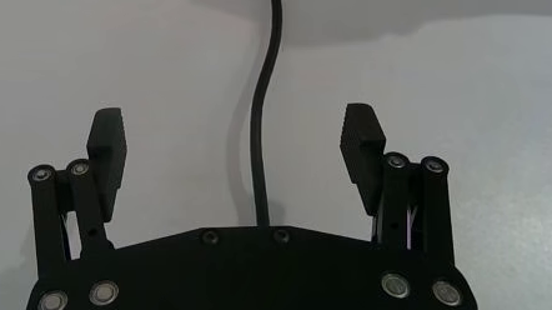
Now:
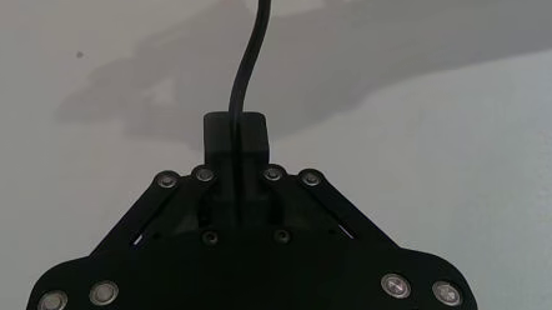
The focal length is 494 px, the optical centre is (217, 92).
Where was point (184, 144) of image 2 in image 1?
[195, 35]
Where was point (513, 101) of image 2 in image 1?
[542, 68]
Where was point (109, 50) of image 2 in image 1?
out of view
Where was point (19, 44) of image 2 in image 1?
out of view
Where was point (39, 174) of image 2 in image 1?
[22, 30]
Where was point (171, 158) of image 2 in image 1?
[179, 45]
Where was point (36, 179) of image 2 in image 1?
[19, 35]
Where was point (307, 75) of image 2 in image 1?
out of view
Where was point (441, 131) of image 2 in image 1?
[469, 79]
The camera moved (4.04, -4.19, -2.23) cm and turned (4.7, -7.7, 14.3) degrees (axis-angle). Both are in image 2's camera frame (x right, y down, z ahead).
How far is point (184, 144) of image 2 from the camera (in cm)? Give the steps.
Same point in image 1: (195, 35)
Lens distortion: small
With the camera's turn undone = (195, 35) rotated by (-4.7, 7.7, -14.3) degrees = (252, 74)
Disparity in y = 74 - 144 = -70 px
Pixels from centre = 74 - 92 = -18 px
Depth = (focal length · move down - pixels from centre · move ahead) / disparity = (494 · (-4.19) - (-18) · (-2.23)) / (-70) = (-2069.86 - 40.14) / (-70) = -2110 / (-70) = 30.1 cm
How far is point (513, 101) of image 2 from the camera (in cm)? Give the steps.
Same point in image 1: (542, 68)
Lens distortion: small
With the camera's turn undone = (542, 68) rotated by (-4.7, 7.7, -14.3) degrees = (630, 12)
Disparity in x = 630 - 513 = 117 px
Pixels from centre = 630 - 217 = 413 px
Depth = (focal length · move right - pixels from centre · move ahead) / disparity = (494 · 4.04 - 413 · (-2.23)) / 117 = (1995.76 - (-920.99)) / 117 = 2916.75 / 117 = 24.9 cm
